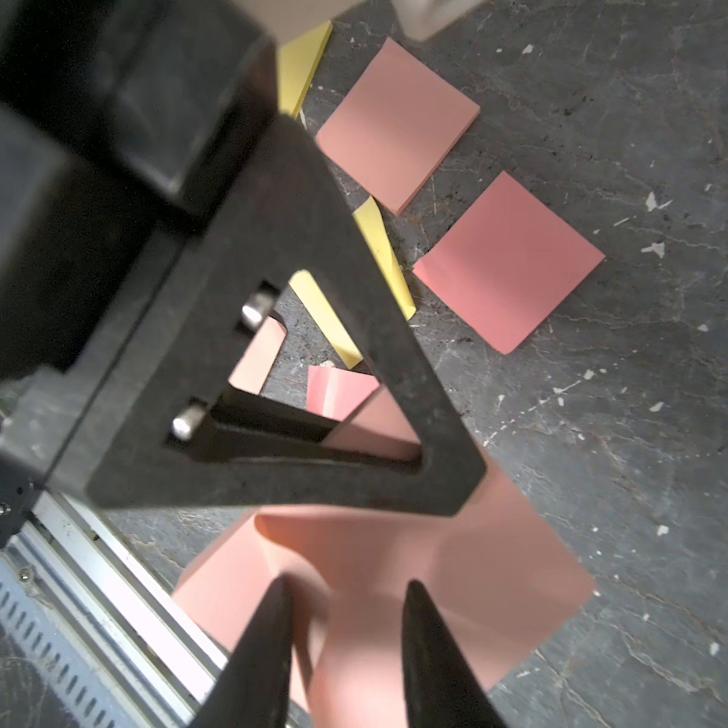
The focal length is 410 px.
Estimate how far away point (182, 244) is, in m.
0.062
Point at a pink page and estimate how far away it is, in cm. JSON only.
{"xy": [513, 259], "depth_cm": 24.1}
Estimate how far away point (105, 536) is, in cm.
31.5
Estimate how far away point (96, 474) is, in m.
0.065
